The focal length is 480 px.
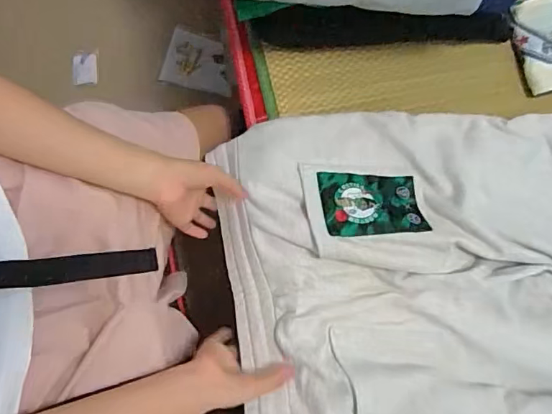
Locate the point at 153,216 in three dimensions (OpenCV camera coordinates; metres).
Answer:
(-0.138, 0.010, 0.524)

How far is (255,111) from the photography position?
2.031 ft

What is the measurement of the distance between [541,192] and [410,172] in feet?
0.538

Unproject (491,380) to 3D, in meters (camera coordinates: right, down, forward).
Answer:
(0.244, 0.196, 0.575)

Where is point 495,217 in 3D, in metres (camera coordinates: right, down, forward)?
(0.262, 0.011, 0.600)

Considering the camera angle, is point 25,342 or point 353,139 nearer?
point 25,342

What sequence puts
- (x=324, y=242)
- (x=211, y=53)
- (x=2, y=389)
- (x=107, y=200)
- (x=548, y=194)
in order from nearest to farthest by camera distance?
(x=2, y=389) < (x=107, y=200) < (x=324, y=242) < (x=548, y=194) < (x=211, y=53)

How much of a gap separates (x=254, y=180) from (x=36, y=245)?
0.832ft

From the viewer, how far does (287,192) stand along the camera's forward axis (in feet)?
1.874

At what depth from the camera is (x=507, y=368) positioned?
1.901 feet

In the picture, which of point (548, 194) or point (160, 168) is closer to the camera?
point (160, 168)

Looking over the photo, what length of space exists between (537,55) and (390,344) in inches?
16.84

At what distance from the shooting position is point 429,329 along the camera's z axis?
575 millimetres

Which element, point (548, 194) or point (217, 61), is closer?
point (548, 194)

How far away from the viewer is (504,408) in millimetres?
533

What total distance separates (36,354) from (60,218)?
124 mm

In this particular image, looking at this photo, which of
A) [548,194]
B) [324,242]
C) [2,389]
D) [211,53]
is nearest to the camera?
[2,389]

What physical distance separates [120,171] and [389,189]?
0.321 meters

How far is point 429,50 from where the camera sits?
25.17 inches

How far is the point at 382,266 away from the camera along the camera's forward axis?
0.570 metres

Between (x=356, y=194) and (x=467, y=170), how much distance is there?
0.488ft

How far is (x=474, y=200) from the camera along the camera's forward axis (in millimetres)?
603

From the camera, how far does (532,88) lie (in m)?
0.652
